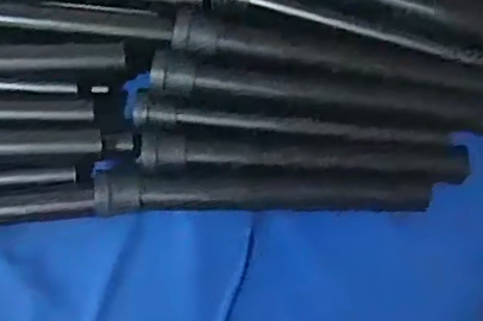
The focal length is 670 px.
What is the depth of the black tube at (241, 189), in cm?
49.3
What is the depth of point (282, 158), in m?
0.488
